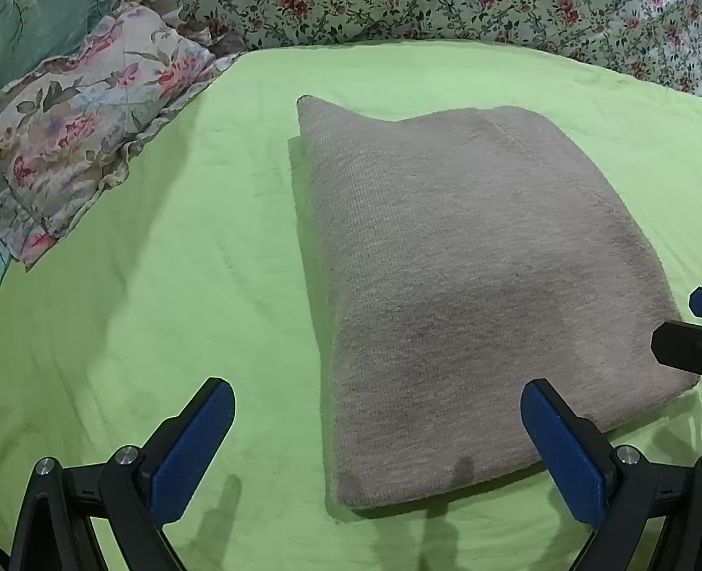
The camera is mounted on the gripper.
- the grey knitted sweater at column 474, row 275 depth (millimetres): 169
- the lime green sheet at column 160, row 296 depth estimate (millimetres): 252
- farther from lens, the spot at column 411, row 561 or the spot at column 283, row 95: spot at column 283, row 95
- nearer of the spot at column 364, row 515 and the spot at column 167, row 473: spot at column 167, row 473
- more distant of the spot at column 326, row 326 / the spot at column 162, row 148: spot at column 162, row 148
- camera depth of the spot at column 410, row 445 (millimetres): 149
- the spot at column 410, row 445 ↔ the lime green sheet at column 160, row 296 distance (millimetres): 219
